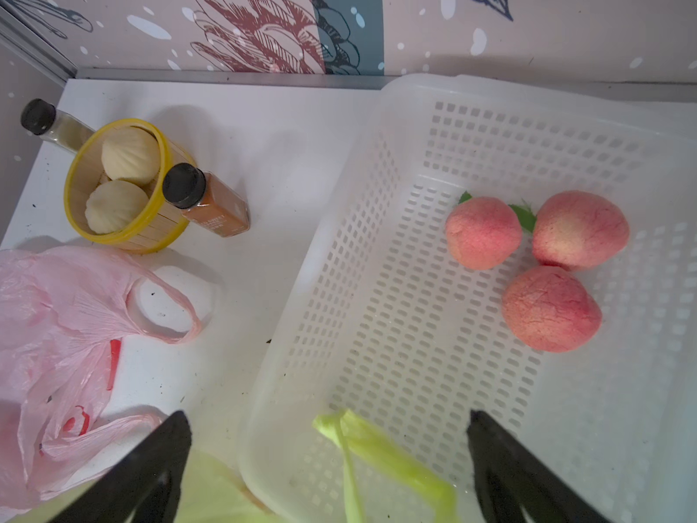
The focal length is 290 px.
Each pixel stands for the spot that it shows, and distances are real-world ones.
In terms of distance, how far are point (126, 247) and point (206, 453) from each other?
0.873 ft

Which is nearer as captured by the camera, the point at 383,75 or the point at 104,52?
the point at 383,75

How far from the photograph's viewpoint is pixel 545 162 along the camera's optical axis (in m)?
0.277

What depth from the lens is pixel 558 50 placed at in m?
0.352

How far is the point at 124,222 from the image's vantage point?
0.344m

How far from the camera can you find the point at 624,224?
252mm

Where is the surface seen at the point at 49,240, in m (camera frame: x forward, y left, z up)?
(0.439, 0.487, 0.032)

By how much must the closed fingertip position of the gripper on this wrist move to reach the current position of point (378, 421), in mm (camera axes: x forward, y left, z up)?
(209, -36, -102)

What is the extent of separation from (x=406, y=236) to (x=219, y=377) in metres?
0.272

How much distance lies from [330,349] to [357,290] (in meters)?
0.065

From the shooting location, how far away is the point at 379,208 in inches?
12.32

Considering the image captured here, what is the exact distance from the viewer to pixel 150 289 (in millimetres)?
388

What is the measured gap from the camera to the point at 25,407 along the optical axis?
1.088 ft

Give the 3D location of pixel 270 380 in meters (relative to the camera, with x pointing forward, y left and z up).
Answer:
(0.233, 0.064, -0.089)

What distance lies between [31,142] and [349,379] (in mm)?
727

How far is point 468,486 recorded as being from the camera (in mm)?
283

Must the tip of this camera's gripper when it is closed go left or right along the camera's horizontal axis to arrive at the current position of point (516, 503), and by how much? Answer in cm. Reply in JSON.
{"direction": "right", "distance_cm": 4.7}

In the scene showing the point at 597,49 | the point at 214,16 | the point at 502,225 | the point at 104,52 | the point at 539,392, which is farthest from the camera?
the point at 104,52

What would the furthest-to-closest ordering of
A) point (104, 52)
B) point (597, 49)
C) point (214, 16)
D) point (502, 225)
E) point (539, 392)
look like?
point (104, 52), point (214, 16), point (597, 49), point (539, 392), point (502, 225)

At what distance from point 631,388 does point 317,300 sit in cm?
23.4

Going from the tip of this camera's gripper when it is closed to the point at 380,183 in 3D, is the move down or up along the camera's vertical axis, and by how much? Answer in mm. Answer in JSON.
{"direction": "up", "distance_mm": 123}

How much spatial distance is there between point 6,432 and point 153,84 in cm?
50.9

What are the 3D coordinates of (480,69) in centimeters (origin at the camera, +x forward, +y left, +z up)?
(38.6, -16.7, 22.9)

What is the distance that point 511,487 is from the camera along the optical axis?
7.7 centimetres

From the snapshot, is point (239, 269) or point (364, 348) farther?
point (239, 269)

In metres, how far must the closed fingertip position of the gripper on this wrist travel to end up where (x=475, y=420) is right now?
0.047

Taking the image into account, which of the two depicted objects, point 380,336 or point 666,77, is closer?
point 380,336
